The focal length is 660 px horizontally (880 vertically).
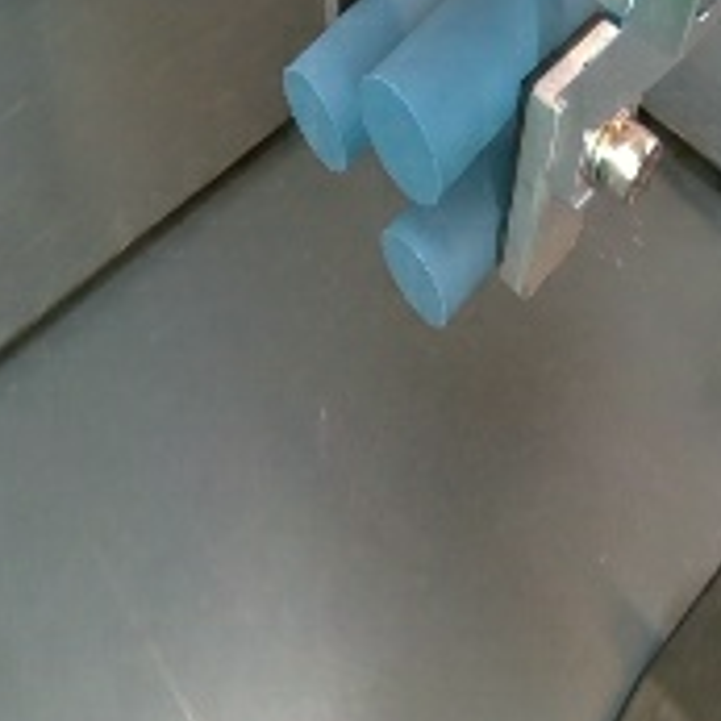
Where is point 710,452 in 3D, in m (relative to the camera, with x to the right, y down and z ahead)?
(0.124, 0.024, 0.224)

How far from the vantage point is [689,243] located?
25.9 centimetres

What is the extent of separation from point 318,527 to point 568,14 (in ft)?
0.484

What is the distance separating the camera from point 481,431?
0.230 metres

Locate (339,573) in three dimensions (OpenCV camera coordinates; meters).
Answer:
(-0.006, 0.050, 0.213)

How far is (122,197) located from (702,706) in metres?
0.232

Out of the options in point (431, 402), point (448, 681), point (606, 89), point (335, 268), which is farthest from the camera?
point (335, 268)

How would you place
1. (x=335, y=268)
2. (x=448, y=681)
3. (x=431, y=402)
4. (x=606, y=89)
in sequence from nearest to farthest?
(x=606, y=89) → (x=448, y=681) → (x=431, y=402) → (x=335, y=268)

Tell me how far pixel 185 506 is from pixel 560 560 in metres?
0.124

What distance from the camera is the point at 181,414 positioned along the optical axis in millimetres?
235

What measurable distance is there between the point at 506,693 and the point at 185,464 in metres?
0.118

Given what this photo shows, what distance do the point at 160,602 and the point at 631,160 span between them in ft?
0.566

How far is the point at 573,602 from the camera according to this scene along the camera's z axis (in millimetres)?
207

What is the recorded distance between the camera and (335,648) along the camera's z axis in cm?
20.5

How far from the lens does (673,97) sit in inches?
10.56

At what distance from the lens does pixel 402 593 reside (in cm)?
21.0

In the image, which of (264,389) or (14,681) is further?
(264,389)

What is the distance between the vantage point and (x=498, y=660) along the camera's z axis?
202mm

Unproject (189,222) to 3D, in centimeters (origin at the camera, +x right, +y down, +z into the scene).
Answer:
(-6.9, -4.2, 26.7)

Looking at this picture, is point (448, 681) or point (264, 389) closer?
point (448, 681)

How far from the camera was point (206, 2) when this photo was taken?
0.254 metres

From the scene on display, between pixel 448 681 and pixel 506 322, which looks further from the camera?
pixel 506 322

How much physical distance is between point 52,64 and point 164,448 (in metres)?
0.110
